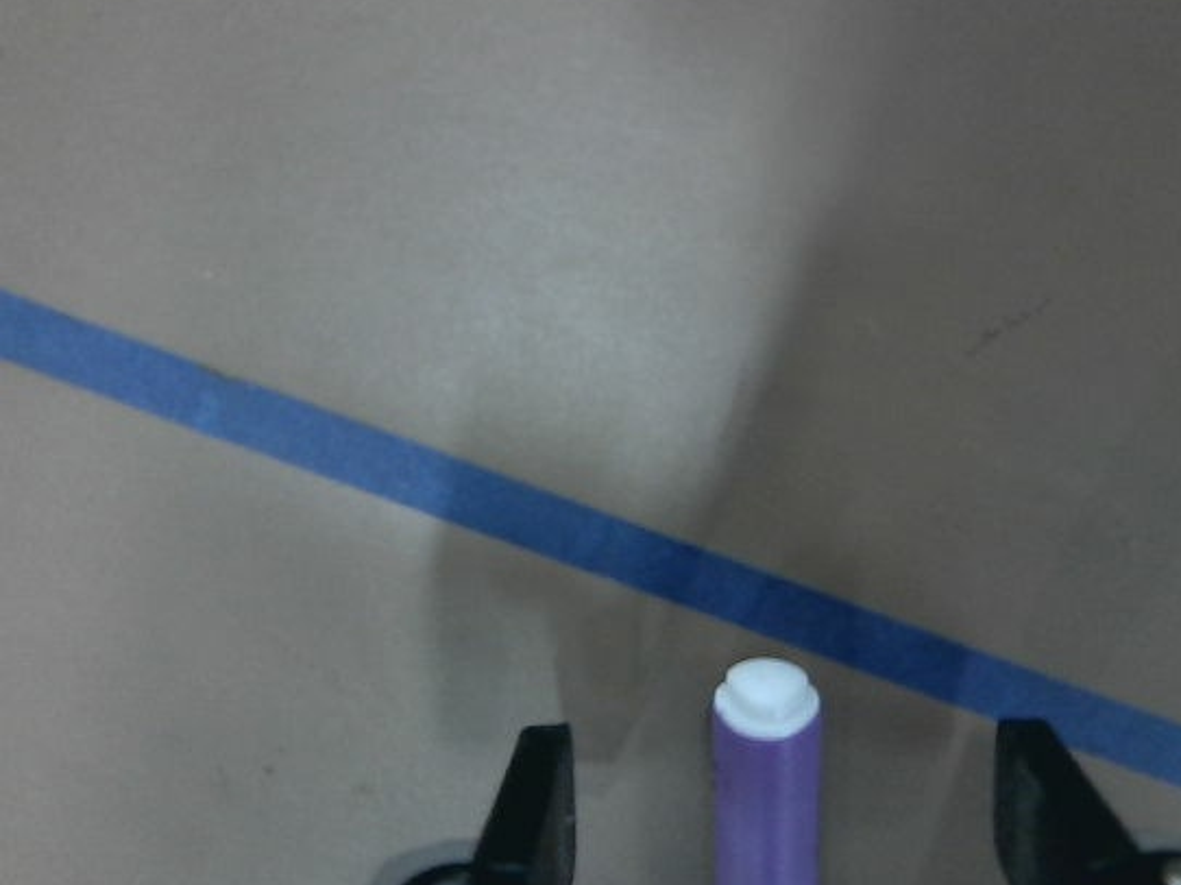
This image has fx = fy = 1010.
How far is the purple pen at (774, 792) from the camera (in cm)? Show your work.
Physical size ≈ 1.5 cm
Edges: (717, 792), (818, 792)
Apparent size = 818 - 717 = 101 px
Depth = focal length × physical size / apparent size = 1010 × 1.5 / 101 = 15.0 cm
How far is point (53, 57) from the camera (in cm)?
13.4
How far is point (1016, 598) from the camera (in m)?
0.15
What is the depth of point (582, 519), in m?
0.15
